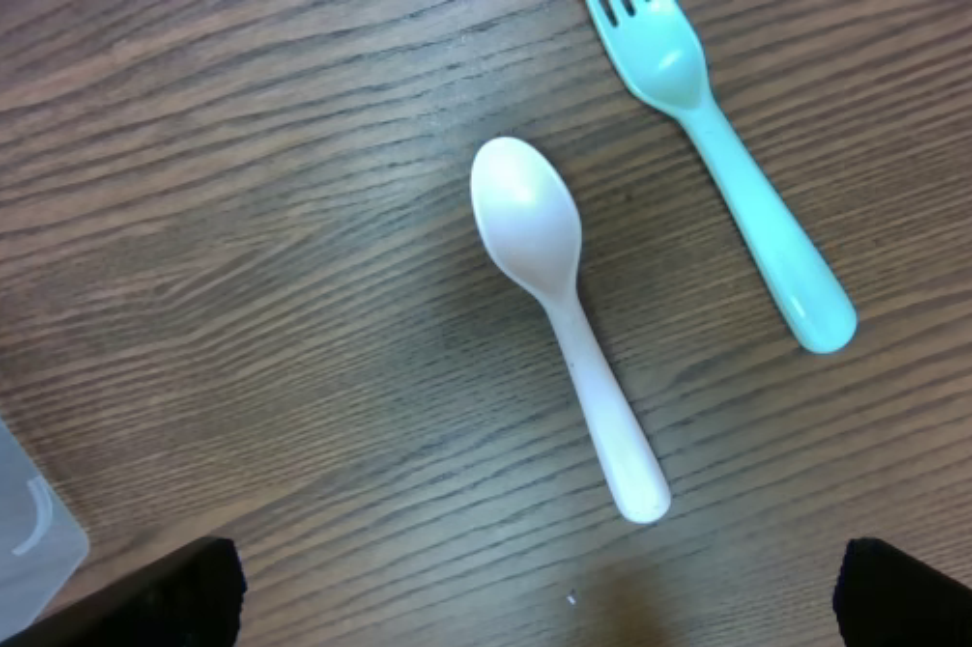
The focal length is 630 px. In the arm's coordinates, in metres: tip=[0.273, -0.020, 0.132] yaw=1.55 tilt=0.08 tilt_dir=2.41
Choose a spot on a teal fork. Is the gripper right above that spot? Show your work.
Teal fork: at (648, 37)
Spot straight below the gripper: (510, 301)
Error right in the picture ≈ 0.042 m
Error up in the picture ≈ 0.087 m
Picture right, in the arm's axes = (cos(yaw), sin(yaw)) = (cos(1.55), sin(1.55)) = (0.021, 1.000)
Picture up, in the arm's axes = (-sin(yaw), cos(yaw)) = (-1.000, 0.021)
Move = error right × picture right + error up × picture up = 0.042 × (0.021, 1.000) + 0.087 × (-1.000, 0.021) = (-0.086, 0.044) m
Target = tip + move = (0.273, -0.020) + (-0.086, 0.044) = (0.187, 0.024) m
Length of the move = √((-0.086)² + 0.044²) = 0.097 m
Lined up (within 0.02 m)? 0.097 ≥ 0.02, so no
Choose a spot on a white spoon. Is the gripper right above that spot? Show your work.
White spoon: at (528, 223)
Spot straight below the gripper: (510, 301)
Error right in the picture ≈ 0.005 m
Error up in the picture ≈ 0.031 m
Picture right, in the arm's axes = (cos(yaw), sin(yaw)) = (cos(1.55), sin(1.55)) = (0.021, 1.000)
Picture up, in the arm's axes = (-sin(yaw), cos(yaw)) = (-1.000, 0.021)
Move = error right × picture right + error up × picture up = 0.005 × (0.021, 1.000) + 0.031 × (-1.000, 0.021) = (-0.031, 0.006) m
Target = tip + move = (0.273, -0.020) + (-0.031, 0.006) = (0.242, -0.014) m
Length of the move = √((-0.031)² + 0.006²) = 0.032 m
Lined up (within 0.02 m)? 0.032 ≥ 0.02, so no
